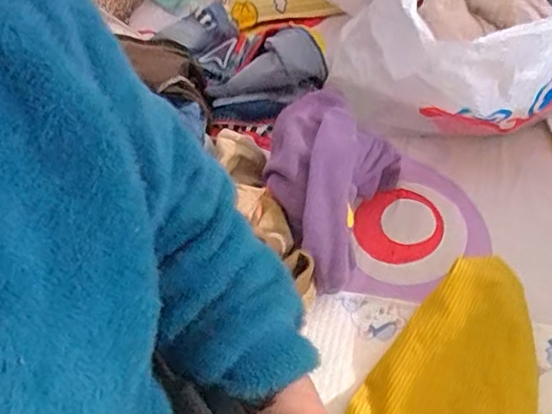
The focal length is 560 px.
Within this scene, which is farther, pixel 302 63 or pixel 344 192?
pixel 302 63

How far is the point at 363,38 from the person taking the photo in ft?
2.28

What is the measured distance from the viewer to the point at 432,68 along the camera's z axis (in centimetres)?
56.1

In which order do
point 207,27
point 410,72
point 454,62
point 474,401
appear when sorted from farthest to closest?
point 207,27 → point 410,72 → point 454,62 → point 474,401

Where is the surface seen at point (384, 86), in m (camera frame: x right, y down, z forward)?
(0.126, -0.140, 0.650)

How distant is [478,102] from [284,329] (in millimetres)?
329

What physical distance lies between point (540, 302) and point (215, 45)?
1.901 feet

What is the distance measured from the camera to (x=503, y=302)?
499mm

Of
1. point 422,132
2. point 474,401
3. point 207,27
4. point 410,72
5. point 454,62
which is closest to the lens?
point 474,401

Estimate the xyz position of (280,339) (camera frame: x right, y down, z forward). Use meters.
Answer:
(0.003, 0.092, 0.390)

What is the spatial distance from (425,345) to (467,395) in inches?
2.18

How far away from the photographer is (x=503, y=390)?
0.46 m

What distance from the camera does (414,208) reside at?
26.13 inches

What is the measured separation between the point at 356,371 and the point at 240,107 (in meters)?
0.41

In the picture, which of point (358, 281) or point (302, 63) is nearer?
point (358, 281)

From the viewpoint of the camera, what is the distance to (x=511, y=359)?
1.550ft

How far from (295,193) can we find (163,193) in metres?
0.24

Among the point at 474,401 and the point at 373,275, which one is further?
the point at 373,275

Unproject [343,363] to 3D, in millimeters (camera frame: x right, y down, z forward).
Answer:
(65, 151, 537)

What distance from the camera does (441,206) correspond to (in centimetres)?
65.9

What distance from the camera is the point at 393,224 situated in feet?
2.17

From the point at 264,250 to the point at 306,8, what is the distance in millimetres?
641

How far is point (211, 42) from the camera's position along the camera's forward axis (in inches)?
33.90
